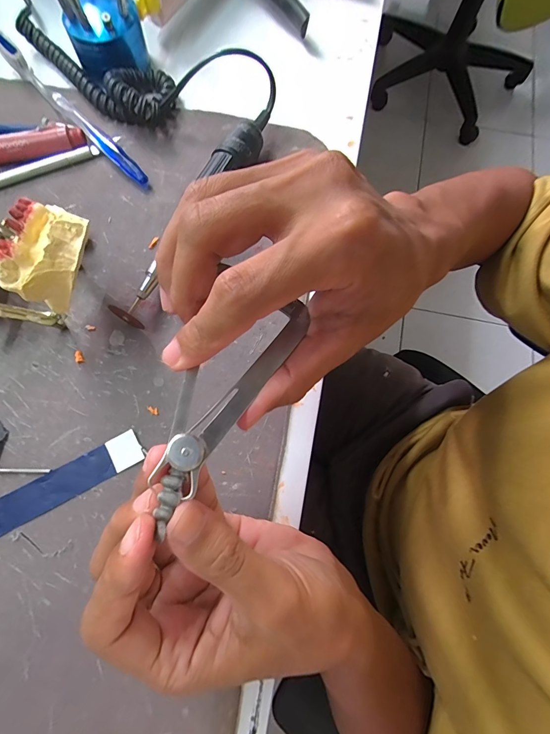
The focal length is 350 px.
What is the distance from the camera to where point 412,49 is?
4.543ft

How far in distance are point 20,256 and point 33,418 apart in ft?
0.345

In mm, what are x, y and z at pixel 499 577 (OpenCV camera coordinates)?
(148, 140, 235)

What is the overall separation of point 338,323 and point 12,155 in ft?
0.968

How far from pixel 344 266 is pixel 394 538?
0.385m

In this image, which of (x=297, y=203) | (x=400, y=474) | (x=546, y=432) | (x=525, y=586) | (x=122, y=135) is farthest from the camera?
(x=400, y=474)

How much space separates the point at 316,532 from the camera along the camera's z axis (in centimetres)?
45.0

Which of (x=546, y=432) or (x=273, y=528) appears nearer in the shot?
(x=273, y=528)

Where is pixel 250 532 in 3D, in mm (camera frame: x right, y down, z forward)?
(-13, 86, 179)

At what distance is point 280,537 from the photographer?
0.183 metres

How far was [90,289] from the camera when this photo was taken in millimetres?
248

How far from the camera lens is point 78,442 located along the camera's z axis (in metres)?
0.216

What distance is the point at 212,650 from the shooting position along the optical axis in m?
0.135

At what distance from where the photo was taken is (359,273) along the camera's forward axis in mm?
126

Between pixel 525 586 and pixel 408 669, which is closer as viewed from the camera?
pixel 525 586

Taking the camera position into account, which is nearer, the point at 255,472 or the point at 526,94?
the point at 255,472

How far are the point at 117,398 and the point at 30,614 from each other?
129mm

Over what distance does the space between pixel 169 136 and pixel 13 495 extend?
0.959 feet

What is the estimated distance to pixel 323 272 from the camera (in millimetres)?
119

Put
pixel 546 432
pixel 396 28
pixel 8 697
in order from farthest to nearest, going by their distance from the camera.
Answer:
pixel 396 28 > pixel 546 432 > pixel 8 697

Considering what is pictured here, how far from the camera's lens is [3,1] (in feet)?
1.063

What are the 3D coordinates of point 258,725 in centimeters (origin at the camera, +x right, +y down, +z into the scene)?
(-0.9, 19.3, 18.2)

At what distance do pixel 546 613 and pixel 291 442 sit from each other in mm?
167
